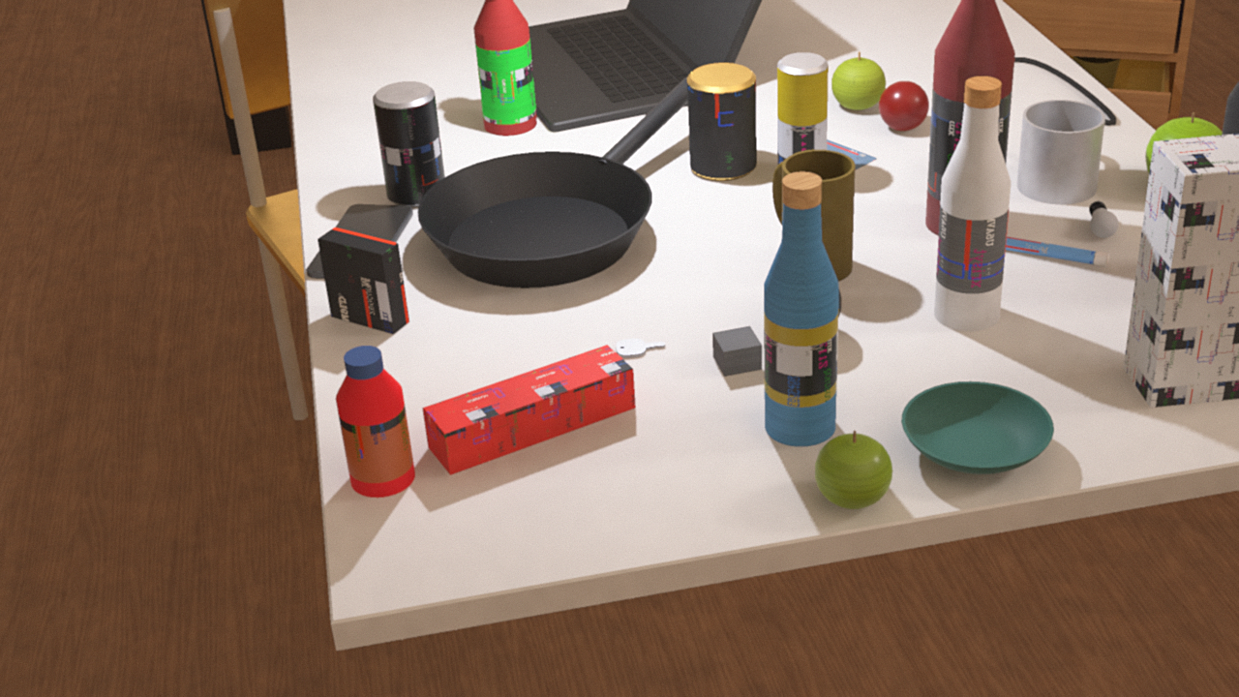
(1) Looking at this photo, is the block at (737, 350) farther from the camera than the surface at (1188, 103)?
Solution: no
(2) How do the bottle at (974, 217) and the mug at (1060, 154) compare, which is closer to the camera?
Solution: the bottle
(3) Give the depth of the surface at (755, 72) relative to the camera.
Solution: 2.00 m
(4) Am I right that the surface at (916, 205) is closer to the camera than the surface at (366, 388), or not?
Solution: no
(5) Answer this for the image: the surface at (820, 406) closer to the camera than the surface at (273, 587)?
Solution: yes
(6) If I'm looking through this camera, how far away is the surface at (1155, 170)?
Solution: 1.29 m
(7) If you measured straight from the bottle at (974, 217) to the mug at (1060, 154) with a ruler, what would you get?
Solution: 0.28 m
(8) Measure how far the block at (737, 350) and the surface at (916, 205) are from each other.
Solution: 0.37 m
